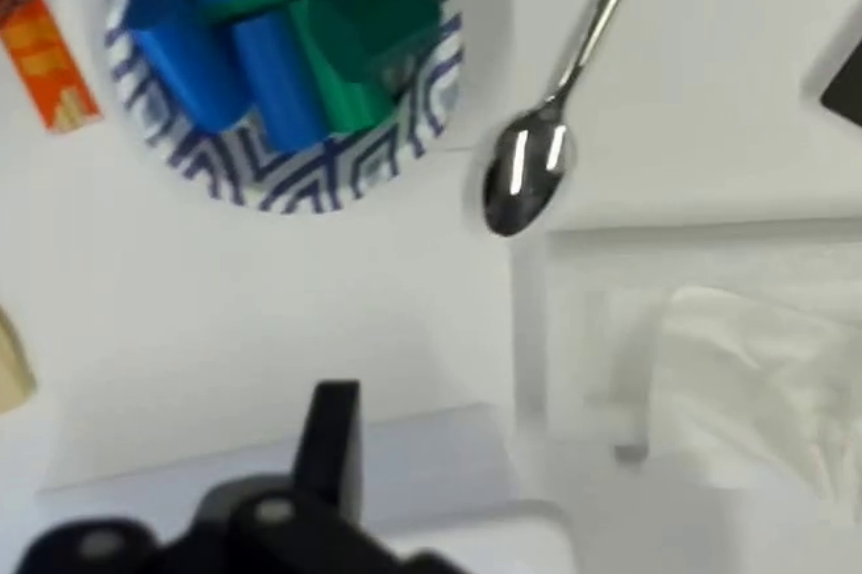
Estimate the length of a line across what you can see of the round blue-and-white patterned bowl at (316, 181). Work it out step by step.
True size: about 14.9 cm
Opposite edges: (105, 34), (461, 34)
Size in the image = 461 - 105 = 356 px
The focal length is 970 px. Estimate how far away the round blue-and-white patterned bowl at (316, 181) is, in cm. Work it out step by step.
Depth = focal length * true size / size in the image = 970 * 14.9 / 356 = 40.6 cm
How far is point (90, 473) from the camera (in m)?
0.571
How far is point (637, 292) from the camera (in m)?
0.477
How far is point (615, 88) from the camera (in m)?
0.455
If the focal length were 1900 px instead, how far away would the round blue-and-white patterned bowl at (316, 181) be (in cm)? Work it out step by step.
Depth = focal length * true size / size in the image = 1900 * 14.9 / 356 = 79.5 cm
